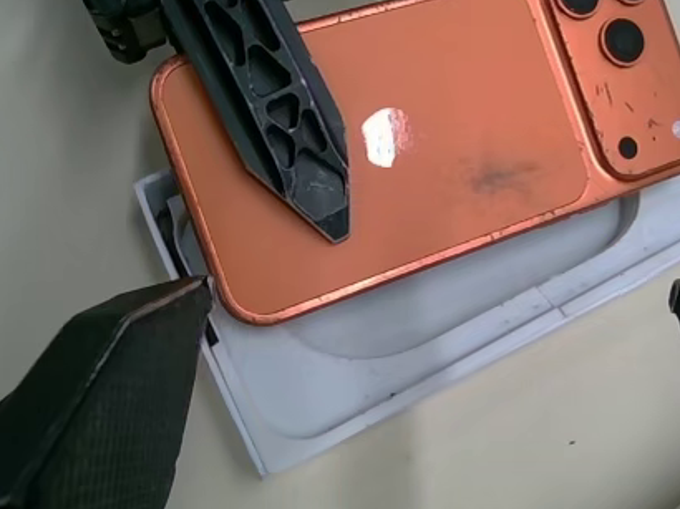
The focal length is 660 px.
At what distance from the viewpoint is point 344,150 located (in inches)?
6.69

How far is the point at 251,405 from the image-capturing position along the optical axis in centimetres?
19.5

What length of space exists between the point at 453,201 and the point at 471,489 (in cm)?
8.6

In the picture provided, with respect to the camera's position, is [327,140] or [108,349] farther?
[327,140]

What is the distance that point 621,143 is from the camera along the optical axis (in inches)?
7.86

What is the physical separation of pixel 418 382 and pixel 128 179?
0.12 metres

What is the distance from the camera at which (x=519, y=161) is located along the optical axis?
0.19 m

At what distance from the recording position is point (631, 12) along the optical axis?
0.21 metres

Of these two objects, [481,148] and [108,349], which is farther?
[481,148]

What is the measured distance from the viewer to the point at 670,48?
207mm

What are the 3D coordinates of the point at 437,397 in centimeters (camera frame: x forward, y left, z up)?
(19.9, -3.0, -4.4)

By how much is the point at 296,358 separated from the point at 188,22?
0.10 m

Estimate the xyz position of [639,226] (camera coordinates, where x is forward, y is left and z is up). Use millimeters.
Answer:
(222, -106, 10)

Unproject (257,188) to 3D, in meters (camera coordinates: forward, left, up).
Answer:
(0.172, 0.021, 0.017)

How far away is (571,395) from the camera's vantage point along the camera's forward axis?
0.667ft

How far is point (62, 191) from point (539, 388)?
6.60 inches

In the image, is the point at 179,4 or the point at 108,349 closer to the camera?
the point at 108,349

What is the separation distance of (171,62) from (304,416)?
10.5 cm

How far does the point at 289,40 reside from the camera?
165 mm

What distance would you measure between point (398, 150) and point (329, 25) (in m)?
0.04

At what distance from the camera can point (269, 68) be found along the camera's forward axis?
16.6 centimetres
